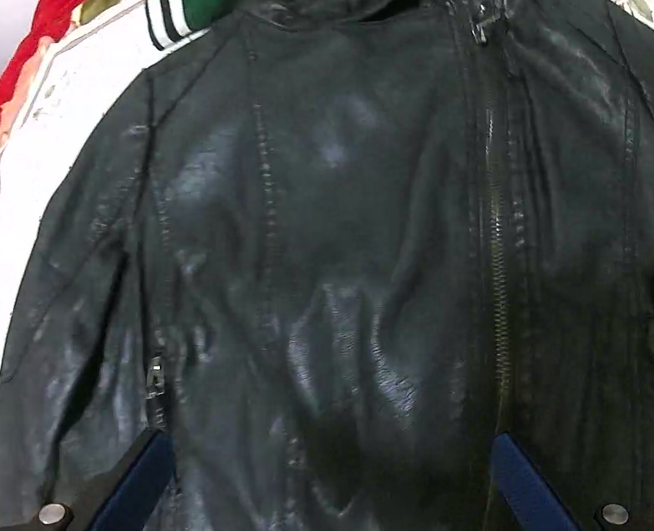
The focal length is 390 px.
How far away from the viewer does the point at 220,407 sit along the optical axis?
0.204m

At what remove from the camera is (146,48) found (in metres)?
0.354

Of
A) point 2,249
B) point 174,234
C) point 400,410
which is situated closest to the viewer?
point 400,410

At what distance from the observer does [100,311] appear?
24.3 cm

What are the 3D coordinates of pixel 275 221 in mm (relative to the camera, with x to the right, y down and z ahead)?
(-30, -26, 229)

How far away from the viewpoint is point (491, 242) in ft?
0.603

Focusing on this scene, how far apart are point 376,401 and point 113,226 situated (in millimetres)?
227

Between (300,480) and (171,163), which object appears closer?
(300,480)

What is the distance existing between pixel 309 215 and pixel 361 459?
13.6 cm

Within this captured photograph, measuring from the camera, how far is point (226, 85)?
0.274m

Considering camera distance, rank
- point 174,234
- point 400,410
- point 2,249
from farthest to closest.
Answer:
point 2,249 → point 174,234 → point 400,410

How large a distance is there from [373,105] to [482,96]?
2.68 inches

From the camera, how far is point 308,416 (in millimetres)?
190

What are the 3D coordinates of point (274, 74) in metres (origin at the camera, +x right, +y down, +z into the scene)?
(-0.039, -0.143, 0.263)

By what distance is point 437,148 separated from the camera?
20.7 centimetres

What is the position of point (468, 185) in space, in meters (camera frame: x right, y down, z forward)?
(0.075, -0.044, 0.196)

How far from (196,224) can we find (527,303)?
7.93 inches

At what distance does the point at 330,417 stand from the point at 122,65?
1.404ft

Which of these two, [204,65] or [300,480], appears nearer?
[300,480]

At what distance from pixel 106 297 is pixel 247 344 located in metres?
0.120

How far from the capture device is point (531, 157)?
0.190m

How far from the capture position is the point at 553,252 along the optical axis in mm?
173

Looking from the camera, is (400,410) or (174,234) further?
(174,234)
